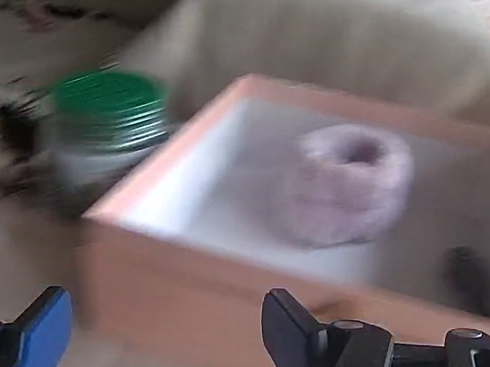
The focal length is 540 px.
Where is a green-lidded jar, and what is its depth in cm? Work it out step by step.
Position in the image: (106, 122)
Edges: (47, 146), (166, 133)
Apparent size = sqrt((166 - 47)**2 + (146 - 133)**2) = 120 px
Real size ~ 6.4 cm
Distance = focal length * real size / apparent size = 540 * 6.4 / 120 = 28.8 cm
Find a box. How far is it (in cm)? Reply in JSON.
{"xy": [183, 249], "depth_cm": 19.4}
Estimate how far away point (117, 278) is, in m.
0.214
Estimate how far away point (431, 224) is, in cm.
31.8
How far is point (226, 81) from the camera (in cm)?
40.9
